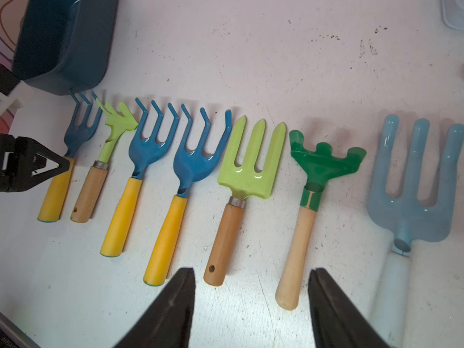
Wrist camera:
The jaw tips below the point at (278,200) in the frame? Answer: Yes.
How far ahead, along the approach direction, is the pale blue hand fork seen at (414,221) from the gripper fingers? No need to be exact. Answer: Ignoring sideways offset, the pale blue hand fork seen at (414,221) is ahead of the fingertips along the gripper's pointing direction by 8 cm.
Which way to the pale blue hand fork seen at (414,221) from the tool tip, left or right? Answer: The side of the gripper that the pale blue hand fork seen at (414,221) is on is the right.
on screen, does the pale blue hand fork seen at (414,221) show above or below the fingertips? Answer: In the image, the pale blue hand fork seen at (414,221) is above the fingertips.
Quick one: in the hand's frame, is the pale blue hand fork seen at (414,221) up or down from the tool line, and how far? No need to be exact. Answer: The TCP, moving up or down in the gripper frame to center on the pale blue hand fork seen at (414,221), needs to go 4 cm down.
